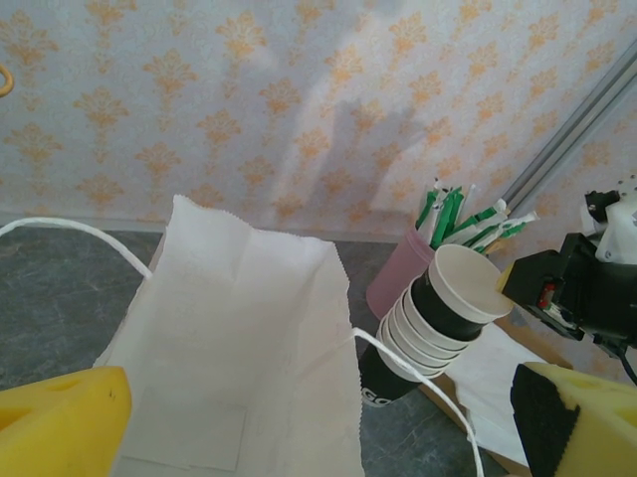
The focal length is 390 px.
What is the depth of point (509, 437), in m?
0.451
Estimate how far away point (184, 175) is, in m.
0.571
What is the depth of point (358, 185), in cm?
69.2
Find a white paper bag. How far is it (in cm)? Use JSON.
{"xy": [239, 328], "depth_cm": 32.5}
